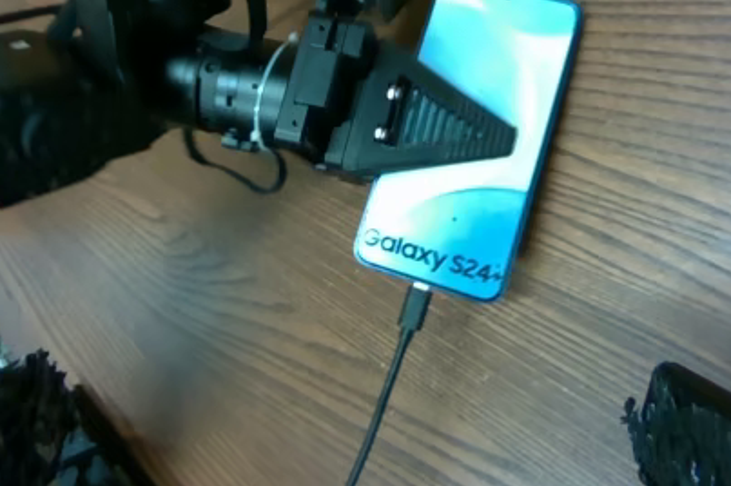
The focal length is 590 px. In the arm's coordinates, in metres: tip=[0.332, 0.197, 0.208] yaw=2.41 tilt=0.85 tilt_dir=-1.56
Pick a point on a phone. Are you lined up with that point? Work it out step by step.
Phone: at (445, 216)
Where the gripper would land if lowered vertically: (655, 314)
Gap right in the picture ≈ -0.083 m
Gap up in the picture ≈ 0.046 m
Picture right, in the arm's axes = (cos(yaw), sin(yaw)) = (cos(2.41), sin(2.41)) = (-0.744, 0.668)
Picture up, in the arm's axes = (-sin(yaw), cos(yaw)) = (-0.668, -0.744)
Move = gap right × picture right + gap up × picture up = -0.083 × (-0.744, 0.668) + 0.046 × (-0.668, -0.744) = (0.031, -0.090) m
Goal = tip + move = (0.332, 0.197) + (0.031, -0.090) = (0.363, 0.107) m
Length of the move = √(0.031² + (-0.090)²) = 0.095 m
Lined up (within 0.02 m)? 0.095 ≥ 0.02, so no
